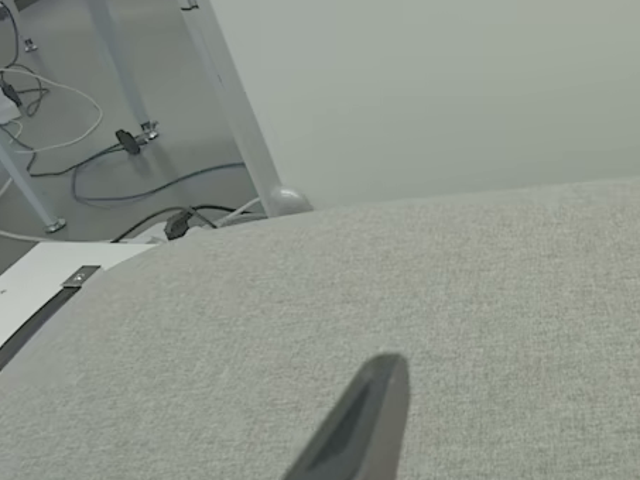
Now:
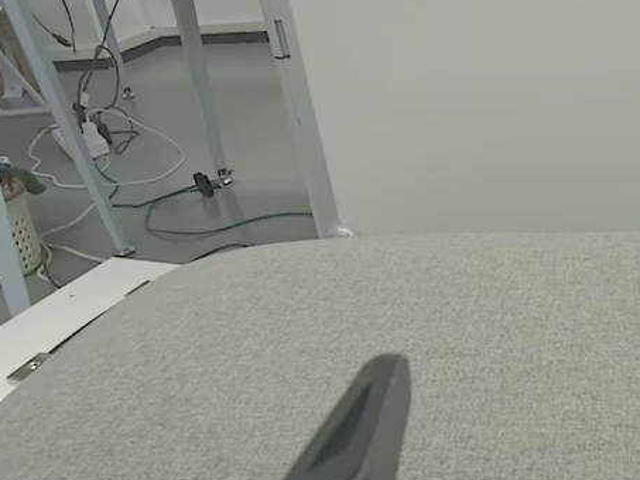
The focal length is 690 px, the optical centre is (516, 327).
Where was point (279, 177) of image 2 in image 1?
[208, 126]
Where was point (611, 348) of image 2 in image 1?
[601, 335]
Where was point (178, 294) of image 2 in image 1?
[115, 307]
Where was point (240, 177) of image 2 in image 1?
[167, 129]
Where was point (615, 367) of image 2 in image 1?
[609, 359]
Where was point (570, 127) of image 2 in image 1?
[519, 59]
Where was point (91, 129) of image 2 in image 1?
out of view
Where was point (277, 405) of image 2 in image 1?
[245, 442]
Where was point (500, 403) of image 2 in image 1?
[491, 415]
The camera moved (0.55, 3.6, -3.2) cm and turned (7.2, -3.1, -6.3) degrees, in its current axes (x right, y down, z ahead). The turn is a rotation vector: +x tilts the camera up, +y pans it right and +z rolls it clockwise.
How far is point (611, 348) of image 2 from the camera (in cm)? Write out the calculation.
Match in image 1: (601, 335)
Lens distortion: small
Without the rotation = (601, 335) rotated by (-7.2, 3.1, 6.3) degrees = (634, 434)
Shift in y = 434 - 348 = 86 px
Pixels from centre = 434 - 327 = 107 px
Depth = (focal length * move down - pixels from centre * move ahead) / shift = (690 * 3.6 - 107 * (-3.2)) / 86 = (2484 - (-342.4)) / 86 = 2826.4 / 86 = 32.9 cm
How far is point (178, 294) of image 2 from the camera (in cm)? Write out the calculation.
Match in image 1: (115, 307)
Lens distortion: small
Without the rotation = (115, 307) rotated by (-7.2, 3.1, 6.3) degrees = (163, 352)
Shift in y = 352 - 294 = 58 px
Pixels from centre = 352 - 327 = 25 px
Depth = (focal length * move down - pixels from centre * move ahead) / shift = (690 * 3.6 - 25 * (-3.2)) / 58 = (2484 - (-80)) / 58 = 2564 / 58 = 44.2 cm
